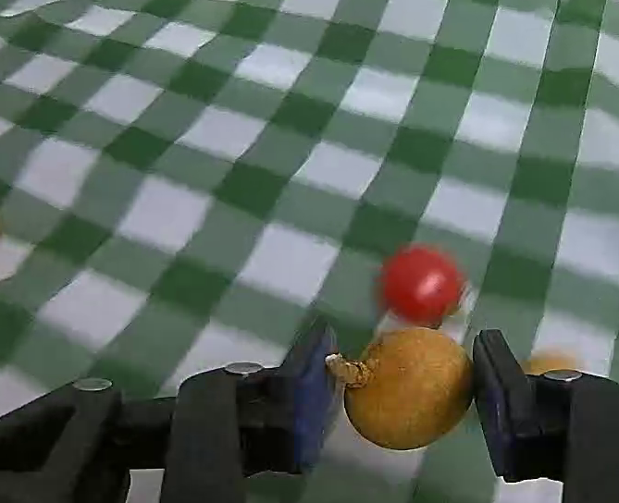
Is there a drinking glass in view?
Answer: No, there isn't.
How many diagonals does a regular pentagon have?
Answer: A regular pentagon has five diagonals.
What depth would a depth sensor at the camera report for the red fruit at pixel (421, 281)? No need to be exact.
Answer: 26 cm
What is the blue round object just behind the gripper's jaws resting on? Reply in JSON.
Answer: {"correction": "The round object just behind the jaws is red, not blue.", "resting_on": "a checked cloth"}
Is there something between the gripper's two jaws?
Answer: Yes, there is.
